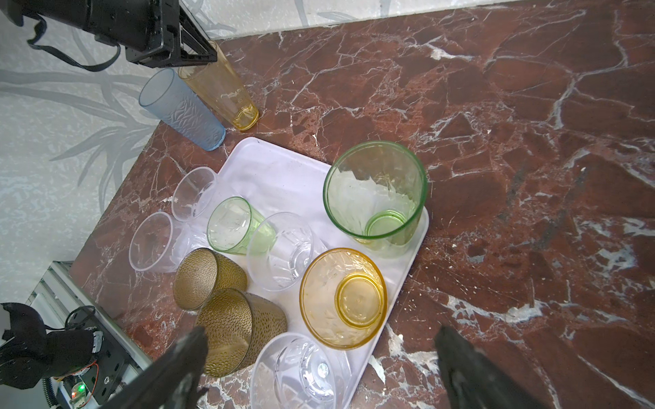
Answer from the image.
The lateral move that lines the hand up with the tray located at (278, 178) is eight centimetres left.
The tray is at a depth of forty-one centimetres.
